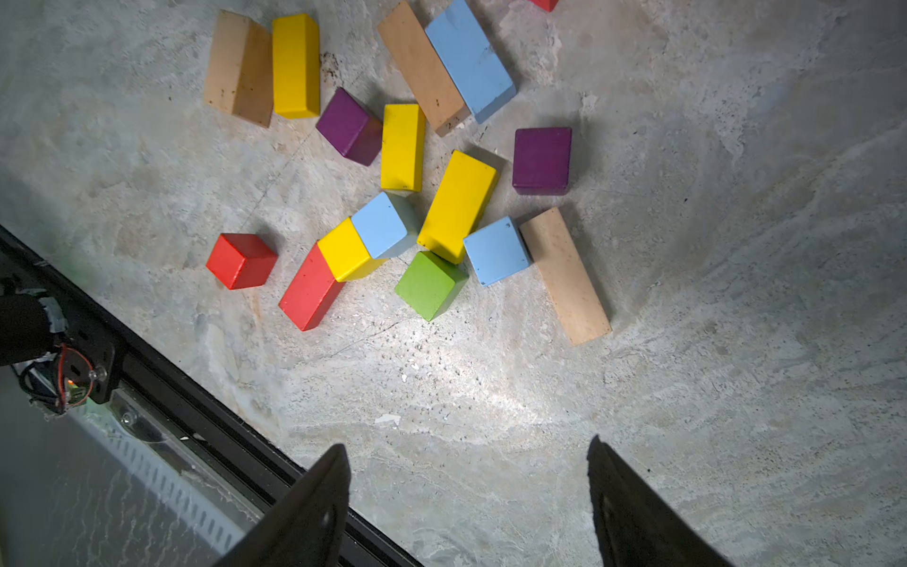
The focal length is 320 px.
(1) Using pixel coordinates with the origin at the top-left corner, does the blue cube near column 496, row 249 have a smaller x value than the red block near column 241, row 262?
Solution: No.
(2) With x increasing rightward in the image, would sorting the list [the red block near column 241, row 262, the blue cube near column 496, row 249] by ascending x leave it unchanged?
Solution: Yes.
